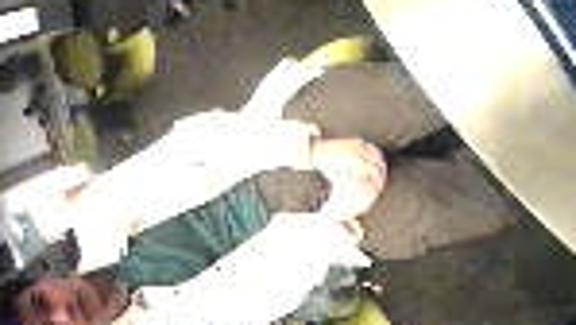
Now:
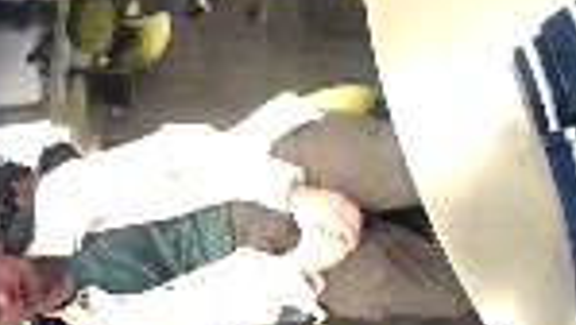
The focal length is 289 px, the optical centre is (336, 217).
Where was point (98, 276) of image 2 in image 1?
[149, 274]
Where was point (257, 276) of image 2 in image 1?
[298, 234]
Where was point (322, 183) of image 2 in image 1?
[339, 133]
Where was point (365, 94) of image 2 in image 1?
[359, 43]
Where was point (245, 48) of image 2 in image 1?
[232, 37]
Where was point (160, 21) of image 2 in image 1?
[143, 38]
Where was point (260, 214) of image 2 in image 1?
[288, 178]
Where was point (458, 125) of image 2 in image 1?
[444, 23]
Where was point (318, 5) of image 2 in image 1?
out of view
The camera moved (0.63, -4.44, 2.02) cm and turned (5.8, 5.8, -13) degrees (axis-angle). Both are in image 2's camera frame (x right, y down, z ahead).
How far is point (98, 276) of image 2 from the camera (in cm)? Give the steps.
Match in image 1: (149, 274)
Lens distortion: too large to triangulate
Depth: about 46.3 cm
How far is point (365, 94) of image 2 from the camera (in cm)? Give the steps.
Match in image 1: (359, 43)
Lens distortion: too large to triangulate
Depth: about 62.1 cm
